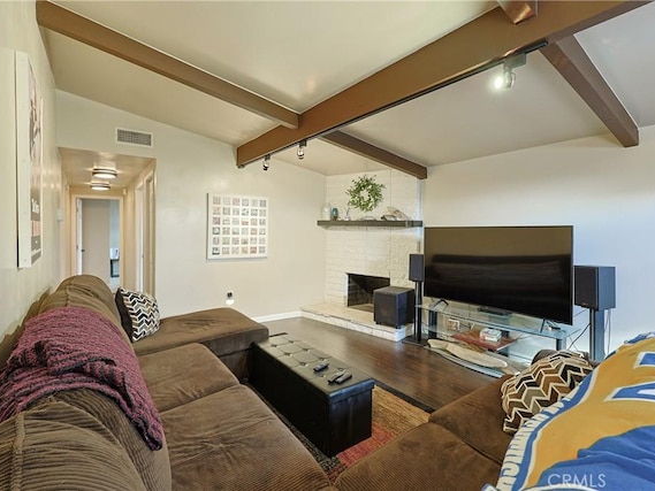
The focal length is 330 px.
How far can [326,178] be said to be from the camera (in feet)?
18.5

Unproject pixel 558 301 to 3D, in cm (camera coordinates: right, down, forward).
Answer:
(202, 49, 283)

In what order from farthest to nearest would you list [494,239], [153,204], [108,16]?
[153,204]
[494,239]
[108,16]

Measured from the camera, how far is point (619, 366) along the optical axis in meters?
1.05

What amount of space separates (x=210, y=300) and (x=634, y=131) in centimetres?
488

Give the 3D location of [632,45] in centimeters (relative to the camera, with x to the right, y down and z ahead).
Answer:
(171, -112, 181)

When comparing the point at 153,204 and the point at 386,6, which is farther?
the point at 153,204

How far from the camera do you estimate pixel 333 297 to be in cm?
556

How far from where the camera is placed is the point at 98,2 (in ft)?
6.45

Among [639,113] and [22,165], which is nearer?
[22,165]

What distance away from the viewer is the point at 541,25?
1506 millimetres

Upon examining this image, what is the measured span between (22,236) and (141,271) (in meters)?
4.60

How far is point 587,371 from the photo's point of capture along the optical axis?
1364 millimetres

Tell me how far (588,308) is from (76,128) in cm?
530

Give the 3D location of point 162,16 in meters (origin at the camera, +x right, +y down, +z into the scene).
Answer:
(-0.99, -1.38, 1.98)

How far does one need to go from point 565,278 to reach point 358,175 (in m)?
3.17

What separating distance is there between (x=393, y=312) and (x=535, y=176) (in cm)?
223

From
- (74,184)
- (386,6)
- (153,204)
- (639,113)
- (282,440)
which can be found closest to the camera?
(282,440)

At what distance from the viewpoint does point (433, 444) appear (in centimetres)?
136

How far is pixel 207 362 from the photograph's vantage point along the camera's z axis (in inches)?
85.5

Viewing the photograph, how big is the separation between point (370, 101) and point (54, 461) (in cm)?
242

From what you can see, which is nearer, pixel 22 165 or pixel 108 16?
pixel 22 165

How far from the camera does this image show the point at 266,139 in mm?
3855
